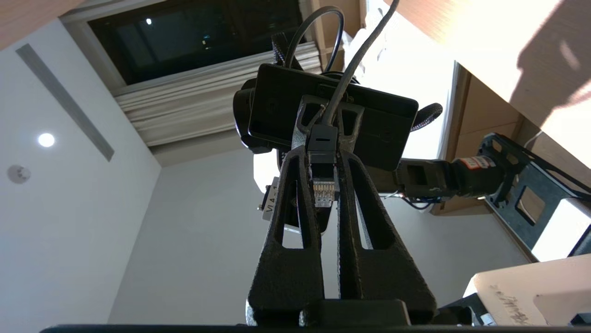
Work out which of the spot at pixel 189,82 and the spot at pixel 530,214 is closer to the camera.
spot at pixel 530,214

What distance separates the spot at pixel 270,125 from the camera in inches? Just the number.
8.4

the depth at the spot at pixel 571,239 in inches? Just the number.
17.4

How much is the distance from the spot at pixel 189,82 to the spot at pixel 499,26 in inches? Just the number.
100.5

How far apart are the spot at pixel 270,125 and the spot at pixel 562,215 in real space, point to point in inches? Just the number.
19.7

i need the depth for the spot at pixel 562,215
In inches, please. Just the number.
17.9

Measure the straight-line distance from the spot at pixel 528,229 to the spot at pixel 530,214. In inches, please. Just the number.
1.1

